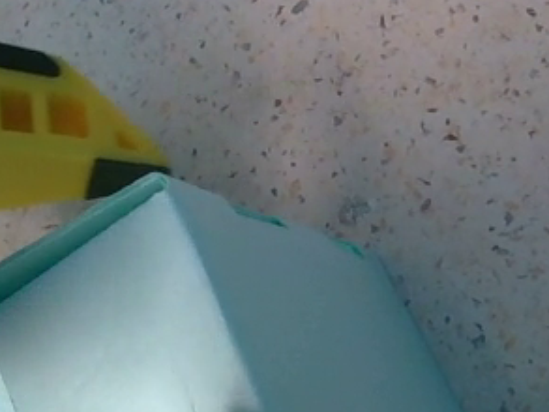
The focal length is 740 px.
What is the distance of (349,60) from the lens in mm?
205

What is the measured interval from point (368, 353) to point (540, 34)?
9.8 centimetres

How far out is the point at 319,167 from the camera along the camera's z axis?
0.668 feet

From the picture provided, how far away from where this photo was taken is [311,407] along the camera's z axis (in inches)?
4.11

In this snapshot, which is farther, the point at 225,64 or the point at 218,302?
the point at 225,64

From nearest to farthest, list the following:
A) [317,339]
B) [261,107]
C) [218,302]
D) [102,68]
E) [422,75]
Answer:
[218,302] < [317,339] < [422,75] < [261,107] < [102,68]

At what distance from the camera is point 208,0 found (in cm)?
23.0

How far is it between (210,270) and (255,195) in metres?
0.110

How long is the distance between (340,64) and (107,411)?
13.0 cm

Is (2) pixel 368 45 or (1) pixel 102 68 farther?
(1) pixel 102 68

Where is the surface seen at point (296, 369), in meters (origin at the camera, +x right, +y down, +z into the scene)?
(0.003, 0.024, 0.107)

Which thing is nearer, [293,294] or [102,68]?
[293,294]

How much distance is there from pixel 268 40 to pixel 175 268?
0.428 ft

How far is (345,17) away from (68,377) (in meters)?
0.137

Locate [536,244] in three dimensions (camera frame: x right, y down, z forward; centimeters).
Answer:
(6.4, 0.9, 17.5)

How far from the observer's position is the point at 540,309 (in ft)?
0.565

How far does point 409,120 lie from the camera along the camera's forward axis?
19.5 centimetres

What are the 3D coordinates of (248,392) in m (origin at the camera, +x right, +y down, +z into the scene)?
(-0.003, 0.024, 0.094)

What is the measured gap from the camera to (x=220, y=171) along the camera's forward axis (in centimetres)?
21.8

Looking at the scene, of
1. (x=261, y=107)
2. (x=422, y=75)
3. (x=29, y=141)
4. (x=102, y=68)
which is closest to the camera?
(x=29, y=141)

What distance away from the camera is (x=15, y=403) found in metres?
0.110

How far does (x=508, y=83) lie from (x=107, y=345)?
0.126 metres

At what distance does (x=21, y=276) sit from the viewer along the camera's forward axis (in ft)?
0.366
